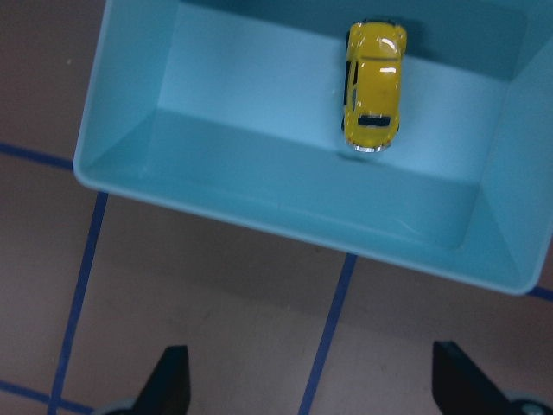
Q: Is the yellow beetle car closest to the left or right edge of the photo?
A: right
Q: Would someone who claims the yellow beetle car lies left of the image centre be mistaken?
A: yes
